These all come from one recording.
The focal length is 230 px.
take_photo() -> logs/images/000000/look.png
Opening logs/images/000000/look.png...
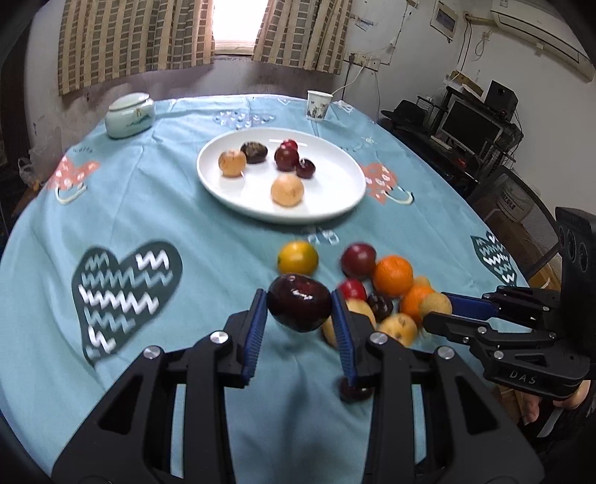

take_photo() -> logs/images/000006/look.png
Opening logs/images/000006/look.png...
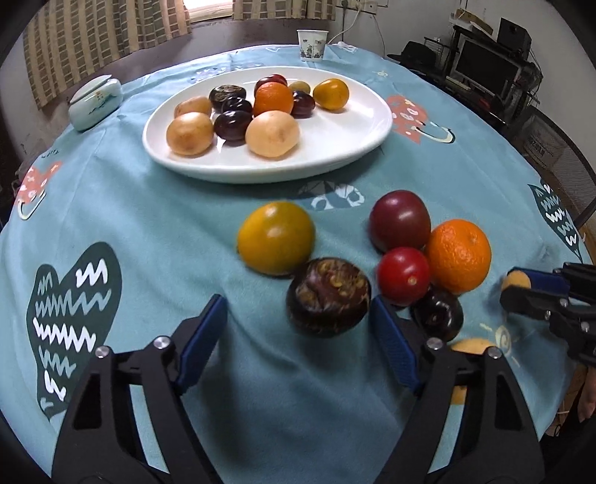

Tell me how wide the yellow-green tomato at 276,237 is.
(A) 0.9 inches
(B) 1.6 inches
B

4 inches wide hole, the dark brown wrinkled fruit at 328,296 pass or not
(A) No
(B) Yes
B

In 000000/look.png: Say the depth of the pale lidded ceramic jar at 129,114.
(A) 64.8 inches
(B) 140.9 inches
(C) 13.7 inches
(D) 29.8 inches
C

